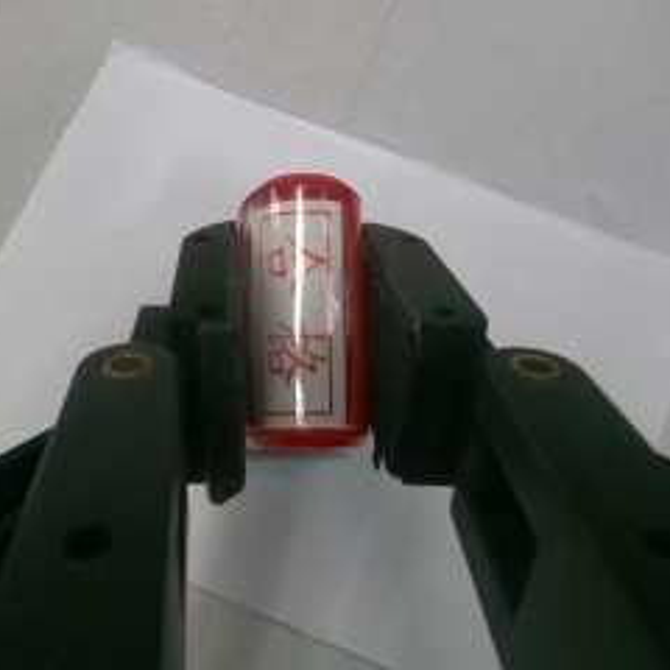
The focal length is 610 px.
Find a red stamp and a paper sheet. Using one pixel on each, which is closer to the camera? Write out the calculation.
Red stamp: at (302, 322), depth: about 10.1 cm
Paper sheet: at (501, 280), depth: about 13.9 cm
Comparison: 10.1 < 13.9
Closer: red stamp
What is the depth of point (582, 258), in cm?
14.1
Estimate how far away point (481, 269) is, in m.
0.140
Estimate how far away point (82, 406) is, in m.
0.071
